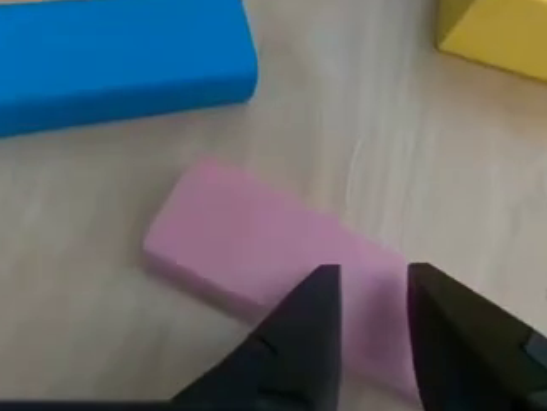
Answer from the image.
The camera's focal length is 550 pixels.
- Sweeping your gaze from the left side of the picture, which of the long blue block at column 63, row 61 or the flat pink block at column 261, row 261 would you notice earlier?
- the long blue block
- Using top-left origin pixel coordinates, which of the long blue block at column 63, row 61 or the flat pink block at column 261, row 261 has the minimum vertical coordinate?
- the long blue block
- Of the two upright gridlines in a rule-of-thirds overlay, which one, right or left, is more distant from the long blue block at column 63, row 61?
- right
- If the photo is trimmed a little at a time from the top, which of the long blue block at column 63, row 61 or the flat pink block at column 261, row 261 gets cut off first?
- the long blue block
